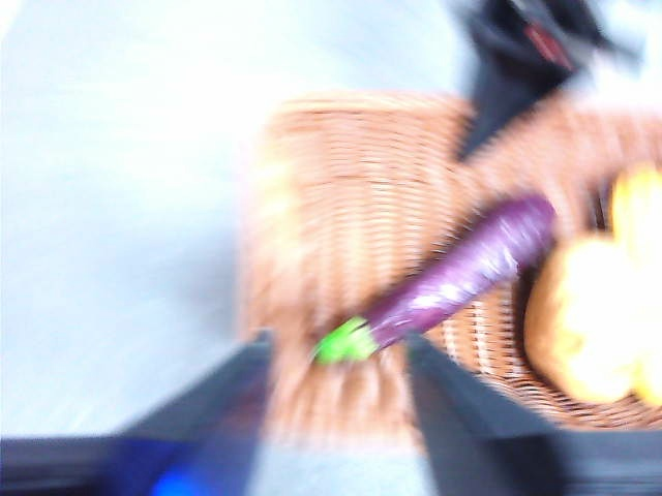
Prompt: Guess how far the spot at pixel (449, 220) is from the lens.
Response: 0.297 m

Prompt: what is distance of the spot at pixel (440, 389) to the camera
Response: 0.077 m

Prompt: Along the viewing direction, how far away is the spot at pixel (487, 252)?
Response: 0.271 m

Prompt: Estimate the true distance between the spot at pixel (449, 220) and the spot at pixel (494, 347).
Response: 0.083 m

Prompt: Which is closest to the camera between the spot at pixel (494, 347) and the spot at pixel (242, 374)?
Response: The spot at pixel (242, 374)

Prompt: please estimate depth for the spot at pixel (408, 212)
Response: 0.298 m

